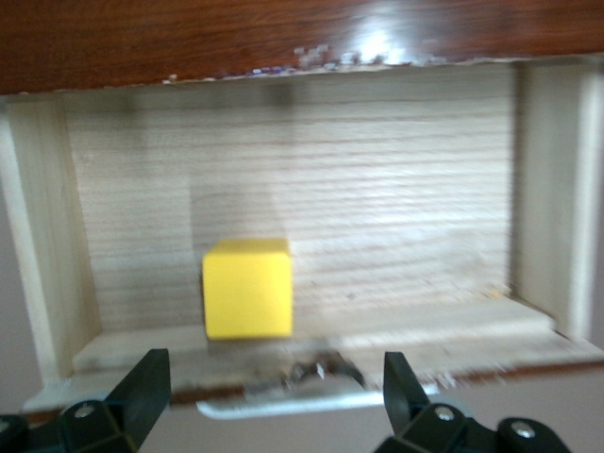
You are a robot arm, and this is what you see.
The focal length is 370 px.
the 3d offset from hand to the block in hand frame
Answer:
The block is 2.1 centimetres to the left, 2.0 centimetres up and 4.7 centimetres forward.
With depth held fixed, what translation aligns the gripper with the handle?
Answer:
Move 1.6 centimetres to the right and 5.2 centimetres down to align with the handle.
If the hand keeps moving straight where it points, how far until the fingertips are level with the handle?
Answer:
5.2 centimetres ahead.
